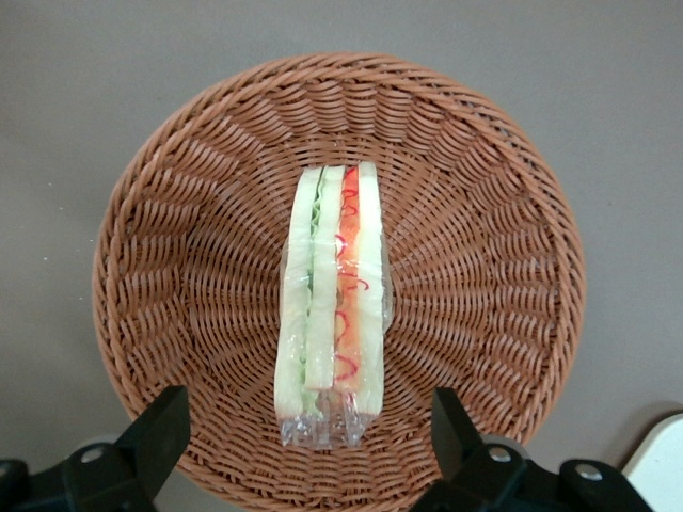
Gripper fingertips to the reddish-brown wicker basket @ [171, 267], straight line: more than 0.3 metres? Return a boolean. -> False
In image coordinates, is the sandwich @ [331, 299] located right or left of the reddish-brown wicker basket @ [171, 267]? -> Right.
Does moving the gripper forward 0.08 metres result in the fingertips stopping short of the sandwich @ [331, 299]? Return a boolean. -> False
